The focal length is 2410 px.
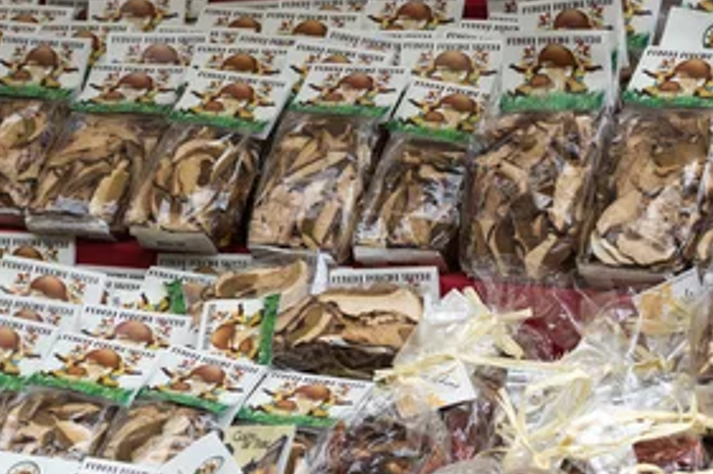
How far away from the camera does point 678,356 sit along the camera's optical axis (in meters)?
2.69

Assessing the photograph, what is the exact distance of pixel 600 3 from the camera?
3.25 metres

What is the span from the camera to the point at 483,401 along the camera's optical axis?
2.67 m

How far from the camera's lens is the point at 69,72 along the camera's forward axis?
348 centimetres

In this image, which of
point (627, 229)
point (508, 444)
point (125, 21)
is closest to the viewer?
point (508, 444)

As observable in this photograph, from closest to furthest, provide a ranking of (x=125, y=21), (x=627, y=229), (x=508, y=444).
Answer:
(x=508, y=444)
(x=627, y=229)
(x=125, y=21)

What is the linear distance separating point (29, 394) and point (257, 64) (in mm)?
713

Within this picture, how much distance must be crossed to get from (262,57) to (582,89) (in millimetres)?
482

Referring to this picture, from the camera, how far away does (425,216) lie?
3.14 m

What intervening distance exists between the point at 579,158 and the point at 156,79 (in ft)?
2.14

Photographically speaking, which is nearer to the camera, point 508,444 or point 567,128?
point 508,444

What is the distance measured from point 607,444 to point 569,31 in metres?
0.96

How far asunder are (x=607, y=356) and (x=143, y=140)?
95cm

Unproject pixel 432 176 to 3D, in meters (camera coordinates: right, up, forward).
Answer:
(0.10, 0.08, 3.17)

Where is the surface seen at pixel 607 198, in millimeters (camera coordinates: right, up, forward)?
(318, 48, 3056)

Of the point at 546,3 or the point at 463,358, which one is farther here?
the point at 546,3

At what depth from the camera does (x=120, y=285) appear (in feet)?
10.2

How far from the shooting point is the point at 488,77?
128 inches

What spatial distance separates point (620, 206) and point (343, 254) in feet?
1.26

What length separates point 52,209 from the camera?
329 centimetres

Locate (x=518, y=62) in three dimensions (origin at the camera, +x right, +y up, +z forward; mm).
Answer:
(217, 234, 3234)

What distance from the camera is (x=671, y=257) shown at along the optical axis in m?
2.96

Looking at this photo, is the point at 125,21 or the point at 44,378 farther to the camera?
the point at 125,21
